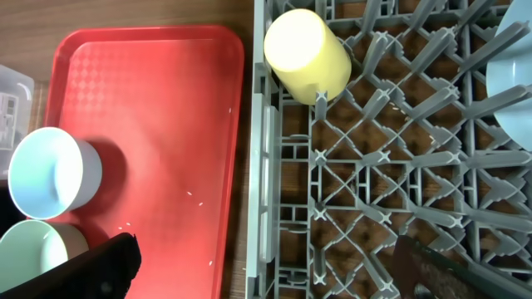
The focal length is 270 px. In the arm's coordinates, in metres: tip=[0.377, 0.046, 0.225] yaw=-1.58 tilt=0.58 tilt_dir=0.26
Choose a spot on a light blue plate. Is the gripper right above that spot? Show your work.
Light blue plate: pixel (509, 71)
Spot straight below the gripper: (296, 202)
Error right in the picture ≈ 0.208 m
Error up in the picture ≈ 0.132 m
Picture right, in the arm's axes = (cos(yaw), sin(yaw)) = (cos(-1.58), sin(-1.58)) = (-0.009, -1.000)
Picture up, in the arm's axes = (-sin(yaw), cos(yaw)) = (1.000, -0.009)
Move = error right × picture right + error up × picture up = 0.208 × (-0.009, -1.000) + 0.132 × (1.000, -0.009) = (0.130, -0.209) m
Goal = tip + move = (0.377, 0.046) + (0.130, -0.209) = (0.507, -0.163) m
Length of the move = √(0.130² + (-0.209)²) = 0.246 m
Lined up (within 0.02 m)? 0.246 ≥ 0.02, so no
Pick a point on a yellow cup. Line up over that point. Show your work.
Yellow cup: pixel (307, 57)
Spot straight below the gripper: (296, 202)
Error right in the picture ≈ 0.016 m
Error up in the picture ≈ 0.130 m
Picture right, in the arm's axes = (cos(yaw), sin(yaw)) = (cos(-1.58), sin(-1.58)) = (-0.009, -1.000)
Picture up, in the arm's axes = (-sin(yaw), cos(yaw)) = (1.000, -0.009)
Move = error right × picture right + error up × picture up = 0.016 × (-0.009, -1.000) + 0.130 × (1.000, -0.009) = (0.130, -0.017) m
Goal = tip + move = (0.377, 0.046) + (0.130, -0.017) = (0.507, 0.029) m
Length of the move = √(0.130² + (-0.017)²) = 0.131 m
Already lined up (within 0.02 m)? 0.131 ≥ 0.02, so no
